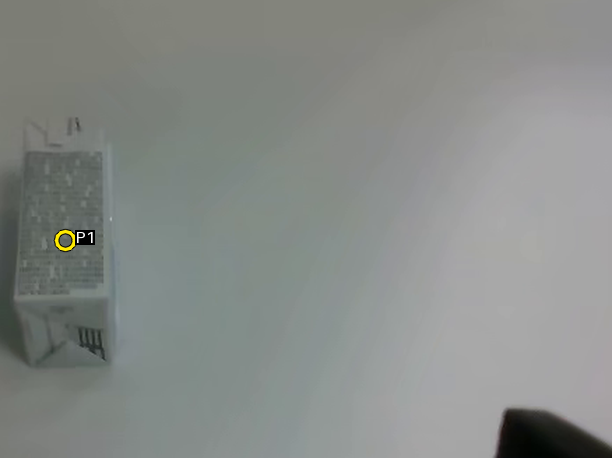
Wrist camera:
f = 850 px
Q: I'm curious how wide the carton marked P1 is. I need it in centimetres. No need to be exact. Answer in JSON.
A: {"value_cm": 4}
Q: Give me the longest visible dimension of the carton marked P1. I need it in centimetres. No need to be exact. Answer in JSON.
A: {"value_cm": 11}
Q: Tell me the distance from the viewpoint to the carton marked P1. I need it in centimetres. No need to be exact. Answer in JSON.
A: {"value_cm": 38}
